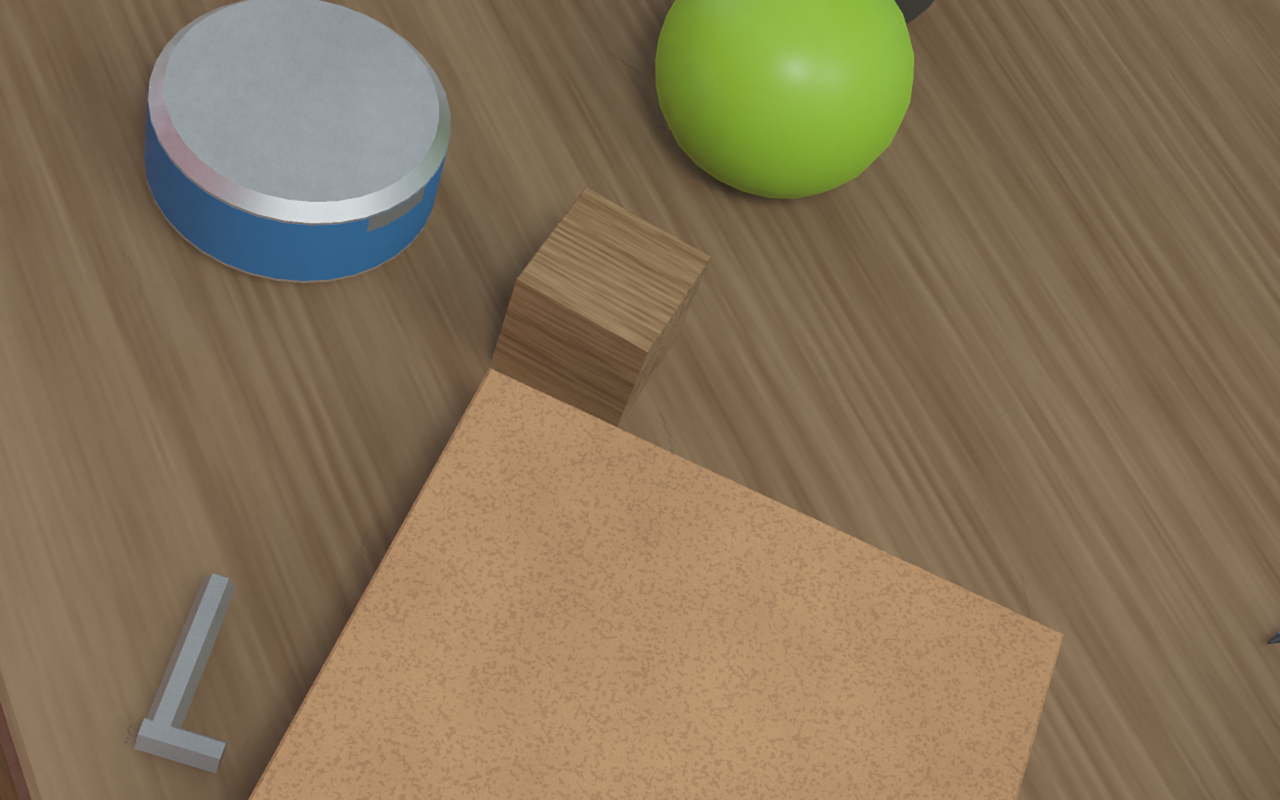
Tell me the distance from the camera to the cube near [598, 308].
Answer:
Around 54.1 cm.
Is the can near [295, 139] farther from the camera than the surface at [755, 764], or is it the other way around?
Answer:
The can near [295, 139], it's more distant.
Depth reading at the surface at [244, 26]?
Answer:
57.6 cm or so.
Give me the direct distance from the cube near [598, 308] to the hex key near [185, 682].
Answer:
I'd say 14.6 cm.
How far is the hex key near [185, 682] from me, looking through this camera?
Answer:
I'd estimate 48.9 cm.
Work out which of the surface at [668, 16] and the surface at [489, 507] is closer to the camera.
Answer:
The surface at [489, 507], by the look of it.
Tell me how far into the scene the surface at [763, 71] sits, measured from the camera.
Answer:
57.9 cm from the camera.
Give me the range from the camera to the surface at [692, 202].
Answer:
Around 62.7 cm.
